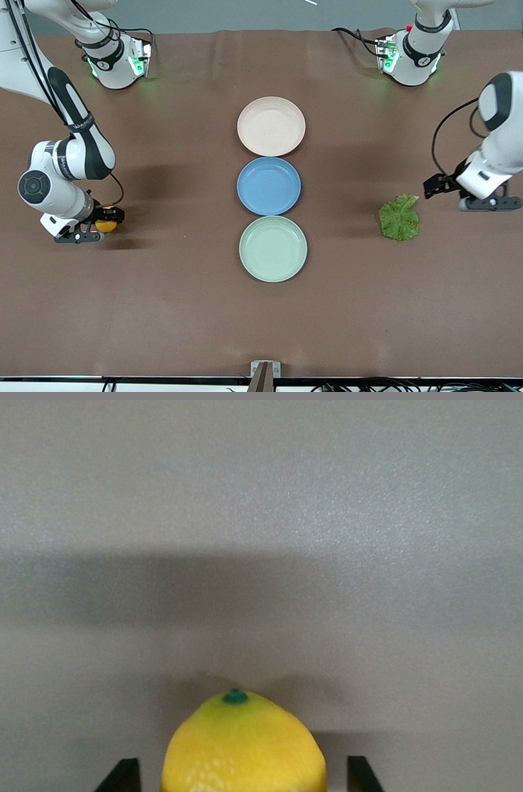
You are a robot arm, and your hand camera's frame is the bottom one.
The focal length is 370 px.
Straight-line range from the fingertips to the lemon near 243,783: 0.05 metres.
